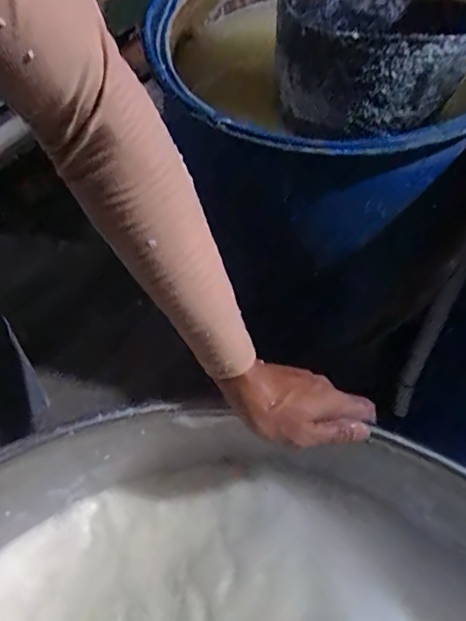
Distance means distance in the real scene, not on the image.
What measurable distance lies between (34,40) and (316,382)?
0.352 metres

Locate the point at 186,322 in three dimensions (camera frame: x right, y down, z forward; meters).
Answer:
(-0.038, 0.010, 0.420)

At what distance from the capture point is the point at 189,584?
55.4cm

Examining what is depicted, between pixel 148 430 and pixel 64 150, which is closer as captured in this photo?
pixel 64 150

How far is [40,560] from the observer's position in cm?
58.4

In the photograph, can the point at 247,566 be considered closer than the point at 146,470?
Yes

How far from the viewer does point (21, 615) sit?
549mm

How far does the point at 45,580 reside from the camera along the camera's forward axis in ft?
1.874

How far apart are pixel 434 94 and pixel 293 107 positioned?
17.5 centimetres

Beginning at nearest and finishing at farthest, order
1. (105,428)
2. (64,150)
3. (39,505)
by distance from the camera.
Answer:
(64,150)
(105,428)
(39,505)

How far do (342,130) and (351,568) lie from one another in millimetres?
524

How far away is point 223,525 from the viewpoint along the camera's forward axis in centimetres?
57.1

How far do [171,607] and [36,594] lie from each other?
0.492 feet

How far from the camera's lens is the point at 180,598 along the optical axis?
54.9cm

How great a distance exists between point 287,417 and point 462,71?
45.3 cm

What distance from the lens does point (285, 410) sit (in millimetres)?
458

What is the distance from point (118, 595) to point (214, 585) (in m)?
0.106

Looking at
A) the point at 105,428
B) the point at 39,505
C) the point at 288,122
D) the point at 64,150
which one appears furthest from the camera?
the point at 288,122

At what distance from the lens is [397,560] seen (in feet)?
1.965

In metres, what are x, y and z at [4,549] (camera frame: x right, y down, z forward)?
(-0.259, 0.271, 0.583)

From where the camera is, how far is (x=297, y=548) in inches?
21.50

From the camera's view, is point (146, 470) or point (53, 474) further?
point (146, 470)

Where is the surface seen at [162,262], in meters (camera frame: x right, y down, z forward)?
(-0.053, -0.036, 0.392)
